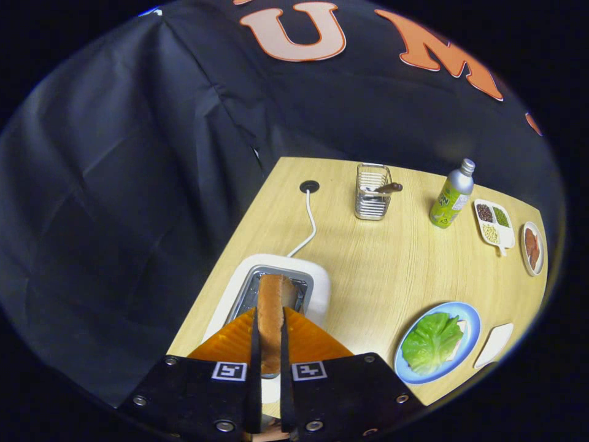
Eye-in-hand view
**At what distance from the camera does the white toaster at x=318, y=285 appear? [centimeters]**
21.0 cm

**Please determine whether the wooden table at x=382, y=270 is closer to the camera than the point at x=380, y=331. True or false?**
False

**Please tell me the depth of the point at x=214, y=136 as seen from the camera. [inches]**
28.6 in

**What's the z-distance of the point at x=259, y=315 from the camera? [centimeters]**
11.9 cm

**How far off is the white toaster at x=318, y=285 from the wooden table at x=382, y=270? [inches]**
8.9 in

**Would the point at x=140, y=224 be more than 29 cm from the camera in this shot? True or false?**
True

